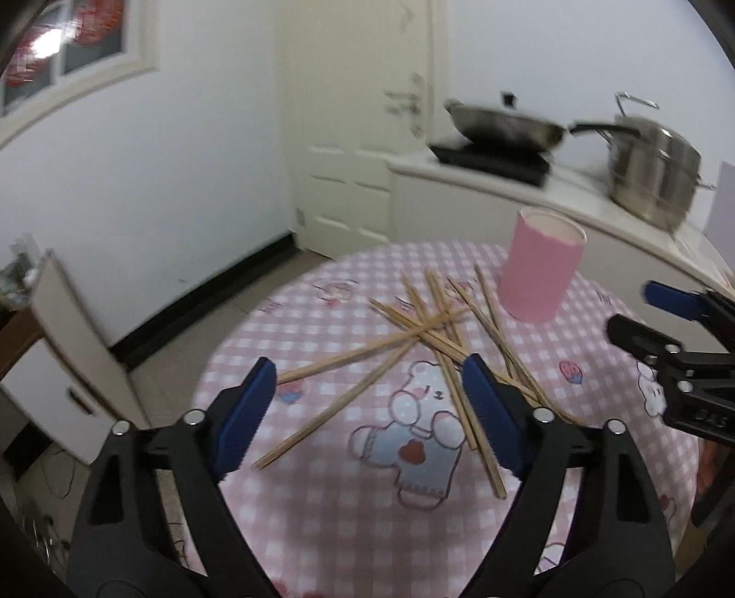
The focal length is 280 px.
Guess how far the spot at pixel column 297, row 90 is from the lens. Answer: approximately 47.1 inches
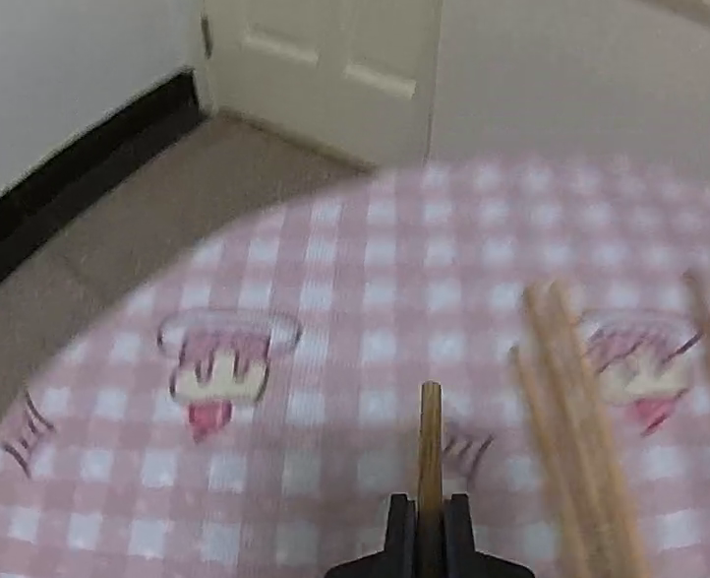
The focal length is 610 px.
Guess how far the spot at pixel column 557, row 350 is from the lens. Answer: approximately 8.2 inches
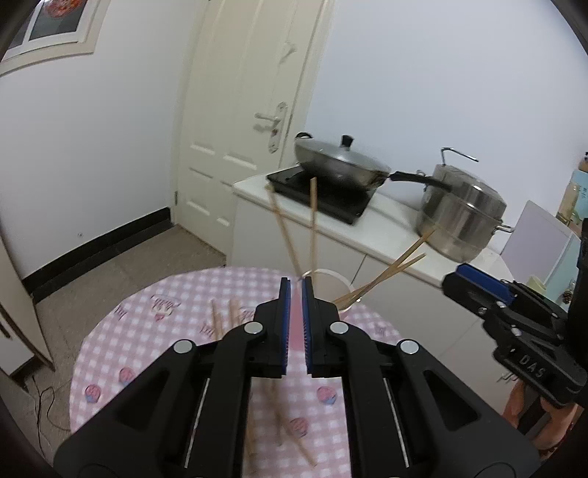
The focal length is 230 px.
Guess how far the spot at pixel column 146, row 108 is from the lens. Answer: approximately 42.3 inches
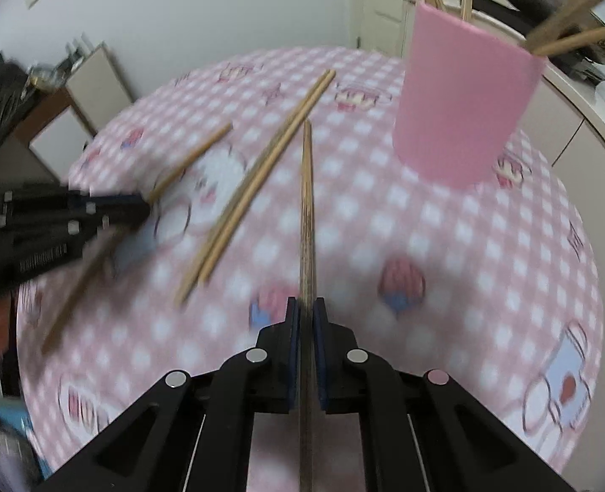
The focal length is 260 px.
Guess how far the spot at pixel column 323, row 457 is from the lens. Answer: approximately 3.7 inches
